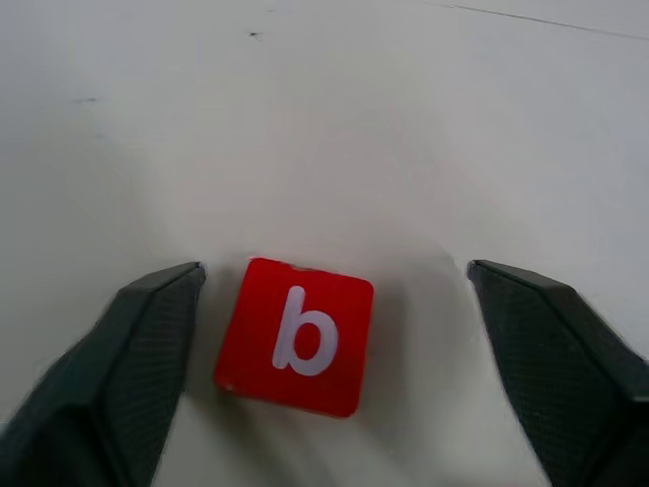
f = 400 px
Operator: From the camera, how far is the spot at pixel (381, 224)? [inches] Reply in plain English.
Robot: The camera sees the spot at pixel (381, 224) at a depth of 5 inches.
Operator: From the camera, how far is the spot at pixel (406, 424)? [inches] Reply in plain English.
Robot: The camera sees the spot at pixel (406, 424) at a depth of 4 inches.
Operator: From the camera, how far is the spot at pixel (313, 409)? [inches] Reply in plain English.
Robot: The camera sees the spot at pixel (313, 409) at a depth of 3 inches.
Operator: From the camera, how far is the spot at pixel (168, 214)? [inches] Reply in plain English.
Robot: The camera sees the spot at pixel (168, 214) at a depth of 5 inches.
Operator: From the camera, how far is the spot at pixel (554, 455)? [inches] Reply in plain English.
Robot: The camera sees the spot at pixel (554, 455) at a depth of 3 inches.
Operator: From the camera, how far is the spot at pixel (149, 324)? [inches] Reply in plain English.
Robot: The camera sees the spot at pixel (149, 324) at a depth of 3 inches.
